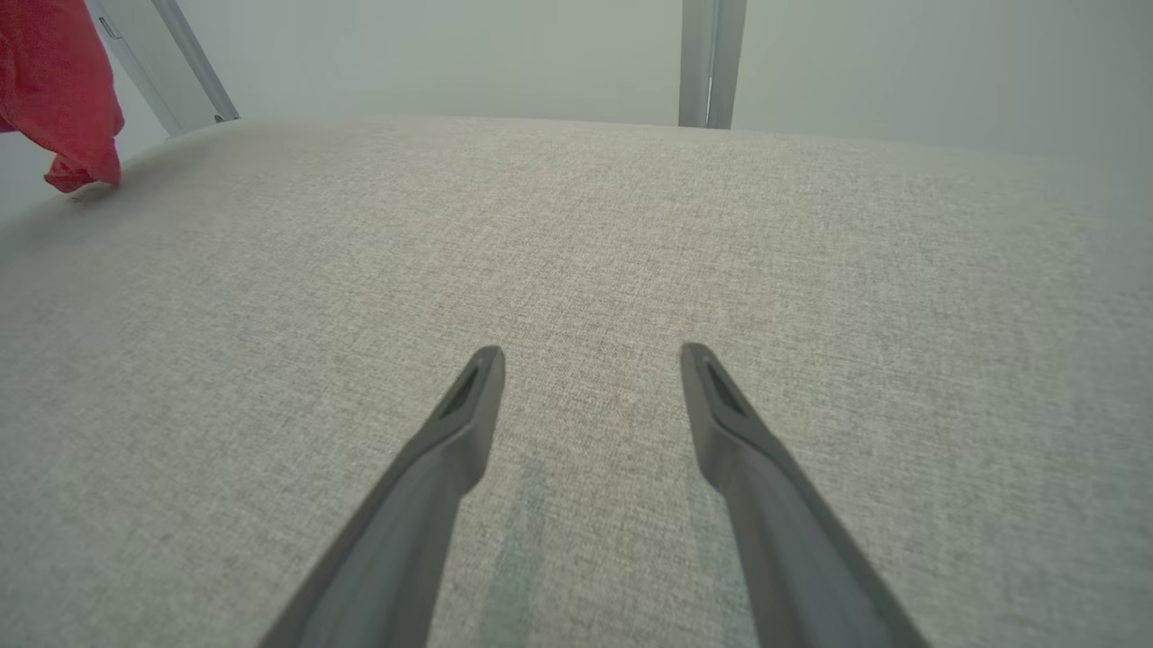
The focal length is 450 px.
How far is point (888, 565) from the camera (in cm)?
10.5
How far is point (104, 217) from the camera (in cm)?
30.9
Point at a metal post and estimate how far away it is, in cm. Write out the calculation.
Location: (710, 63)
Endpoints: (680, 61), (737, 64)
Span in pixels = √((737 − 680)² + (64 − 61)²) = 57 px
True span ≈ 7.1 cm
Depth = focal length × true span ÷ span in pixels = 450 × 7.1 ÷ 57 = 56.1 cm
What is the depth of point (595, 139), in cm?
31.0
